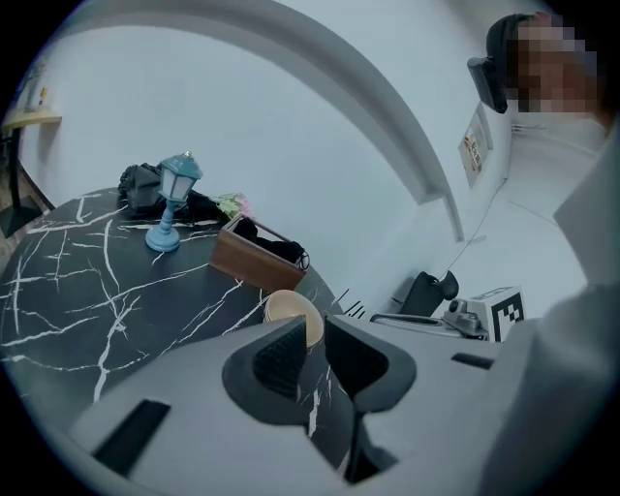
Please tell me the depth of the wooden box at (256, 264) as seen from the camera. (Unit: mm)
289 millimetres
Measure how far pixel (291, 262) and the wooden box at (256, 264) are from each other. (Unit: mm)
79 millimetres
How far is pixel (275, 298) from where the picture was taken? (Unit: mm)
264 millimetres
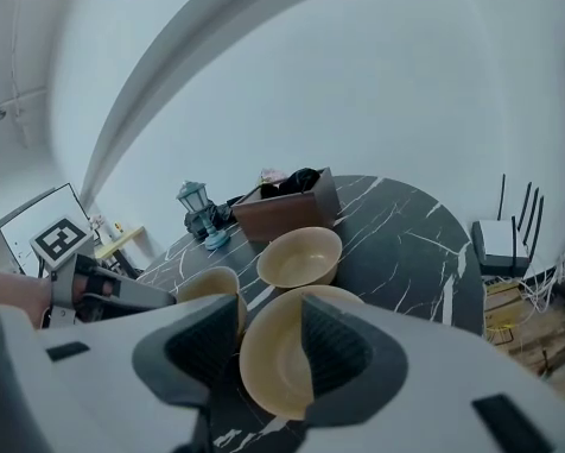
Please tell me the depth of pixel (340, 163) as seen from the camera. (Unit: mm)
594 millimetres
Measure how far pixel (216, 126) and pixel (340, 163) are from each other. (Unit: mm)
521 millimetres
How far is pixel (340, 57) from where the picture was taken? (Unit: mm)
401 millimetres
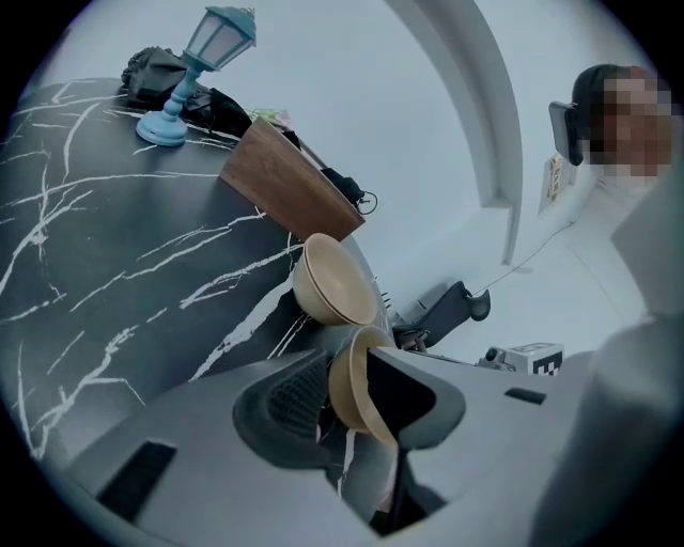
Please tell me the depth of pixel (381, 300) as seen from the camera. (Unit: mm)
384 millimetres
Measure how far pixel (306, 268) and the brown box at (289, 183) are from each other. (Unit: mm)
123 millimetres
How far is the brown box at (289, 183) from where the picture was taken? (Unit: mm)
184 millimetres
